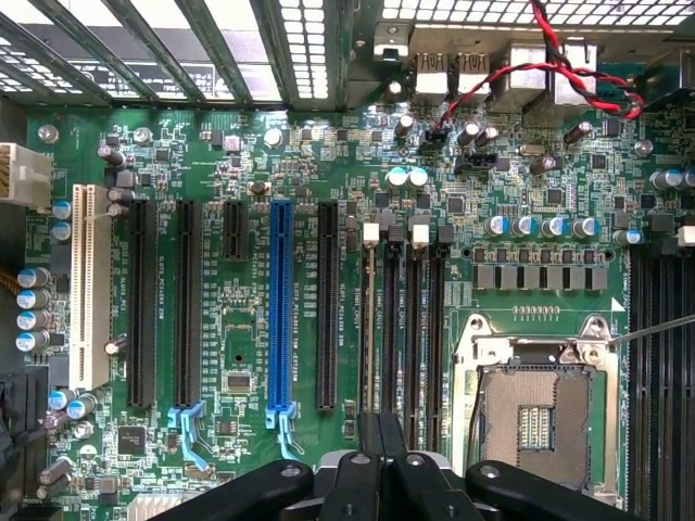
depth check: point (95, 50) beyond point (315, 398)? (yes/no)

no

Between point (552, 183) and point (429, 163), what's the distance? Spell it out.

six centimetres

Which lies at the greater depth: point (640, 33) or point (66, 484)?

point (66, 484)

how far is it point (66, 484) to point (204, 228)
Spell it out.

thirteen centimetres

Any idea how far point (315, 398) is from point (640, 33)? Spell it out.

twenty centimetres

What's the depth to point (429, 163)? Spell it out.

twenty centimetres

